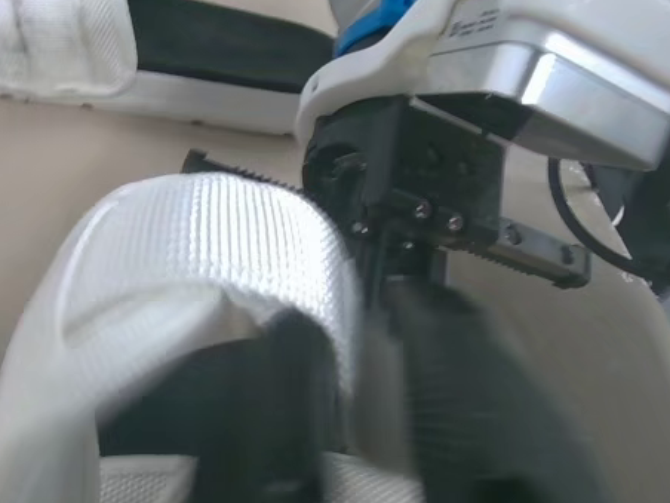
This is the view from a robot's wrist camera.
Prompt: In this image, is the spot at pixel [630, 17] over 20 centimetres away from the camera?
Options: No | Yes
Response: No

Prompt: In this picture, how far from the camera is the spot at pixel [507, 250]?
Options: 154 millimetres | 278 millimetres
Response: 154 millimetres

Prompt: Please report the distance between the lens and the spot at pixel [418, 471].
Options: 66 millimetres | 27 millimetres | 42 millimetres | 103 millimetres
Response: 66 millimetres

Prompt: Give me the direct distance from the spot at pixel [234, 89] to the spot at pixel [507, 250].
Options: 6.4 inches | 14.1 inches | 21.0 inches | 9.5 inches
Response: 6.4 inches

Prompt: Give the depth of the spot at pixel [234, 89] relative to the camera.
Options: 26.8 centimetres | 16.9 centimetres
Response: 26.8 centimetres

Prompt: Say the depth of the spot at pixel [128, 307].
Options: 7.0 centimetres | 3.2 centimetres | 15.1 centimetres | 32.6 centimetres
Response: 7.0 centimetres

